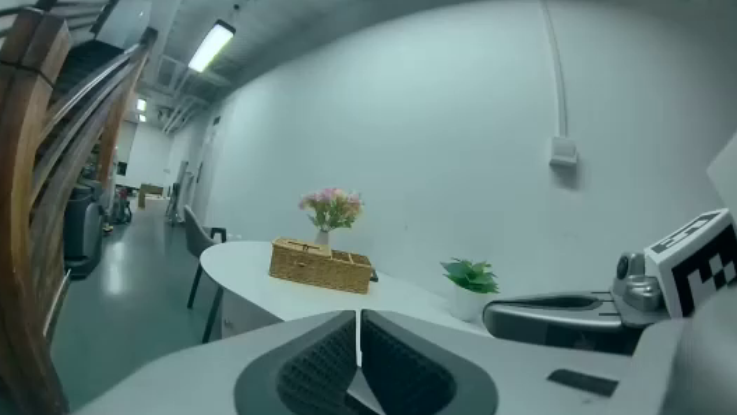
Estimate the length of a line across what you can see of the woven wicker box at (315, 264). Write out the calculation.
True span ~ 30.1 cm
Endpoints: (272, 256), (370, 275)
Span in pixels = sqrt((370 - 272)**2 + (275 - 256)**2) = 100 px
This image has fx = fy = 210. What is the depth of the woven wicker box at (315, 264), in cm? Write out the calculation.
Depth = focal length * true span / span in pixels = 210 * 30.1 / 100 = 63.2 cm
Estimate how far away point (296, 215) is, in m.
1.298
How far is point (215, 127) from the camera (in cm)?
287.5
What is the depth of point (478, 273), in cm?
56.8
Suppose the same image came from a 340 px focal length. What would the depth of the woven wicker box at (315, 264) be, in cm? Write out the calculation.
Depth = focal length * true span / span in pixels = 340 * 30.1 / 100 = 102.3 cm
